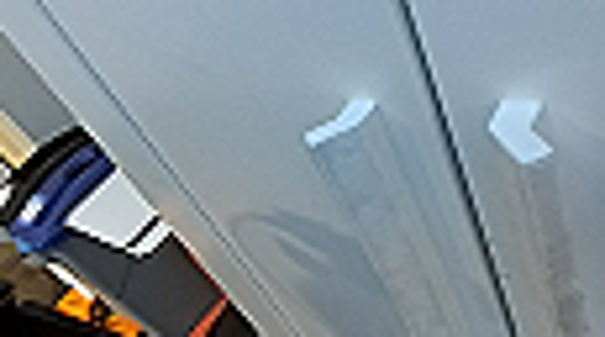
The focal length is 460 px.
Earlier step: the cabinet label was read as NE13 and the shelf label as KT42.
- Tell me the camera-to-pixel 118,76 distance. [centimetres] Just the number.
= 33
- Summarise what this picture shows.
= A tilted, blurry view of pale grey panels with two bright white angular pieces on them, and a dark, blue, white and orange cluttered area at the lower left.
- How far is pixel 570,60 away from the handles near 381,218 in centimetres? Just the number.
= 10
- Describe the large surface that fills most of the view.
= smooth, flat panels with narrow gaps
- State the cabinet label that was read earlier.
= NE13
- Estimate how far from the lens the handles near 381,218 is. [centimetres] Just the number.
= 21
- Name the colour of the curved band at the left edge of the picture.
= dark blue
